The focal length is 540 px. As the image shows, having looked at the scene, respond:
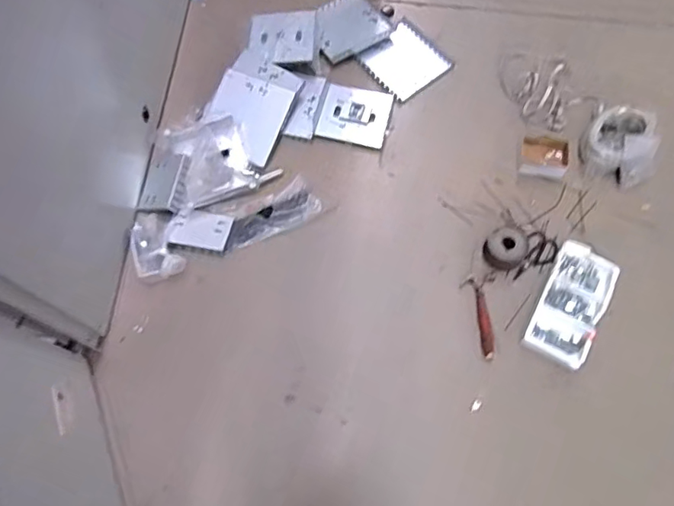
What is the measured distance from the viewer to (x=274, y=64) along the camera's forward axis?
5.613 feet

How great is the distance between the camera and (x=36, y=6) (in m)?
1.412

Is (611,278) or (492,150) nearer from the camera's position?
(611,278)

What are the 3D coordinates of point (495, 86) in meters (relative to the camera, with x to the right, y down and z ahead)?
(0.507, -0.532, 1.735)

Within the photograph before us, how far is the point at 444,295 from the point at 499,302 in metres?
0.146

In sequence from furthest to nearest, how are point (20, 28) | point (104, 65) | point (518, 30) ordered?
point (518, 30) > point (104, 65) > point (20, 28)

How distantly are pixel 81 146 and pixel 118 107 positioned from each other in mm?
167

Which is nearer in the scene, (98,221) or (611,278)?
(611,278)

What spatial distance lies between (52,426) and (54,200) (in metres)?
0.790

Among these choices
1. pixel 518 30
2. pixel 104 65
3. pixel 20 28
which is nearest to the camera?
pixel 20 28

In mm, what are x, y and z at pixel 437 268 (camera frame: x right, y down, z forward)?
(285, 44, 1544)

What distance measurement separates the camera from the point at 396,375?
146.0 cm

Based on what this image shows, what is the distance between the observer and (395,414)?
1417 mm

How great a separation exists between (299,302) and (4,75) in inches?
38.33

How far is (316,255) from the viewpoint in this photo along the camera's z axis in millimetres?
1574

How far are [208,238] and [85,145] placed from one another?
1.673 feet

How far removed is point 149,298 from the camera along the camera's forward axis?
4.852 ft

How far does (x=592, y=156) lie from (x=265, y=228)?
99.2 centimetres

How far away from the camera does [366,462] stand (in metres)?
1.379

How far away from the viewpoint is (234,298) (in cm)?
153.1

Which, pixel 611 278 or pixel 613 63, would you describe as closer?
pixel 611 278

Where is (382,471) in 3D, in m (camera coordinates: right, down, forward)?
(0.114, 0.547, 1.362)

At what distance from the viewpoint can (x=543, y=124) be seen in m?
1.683
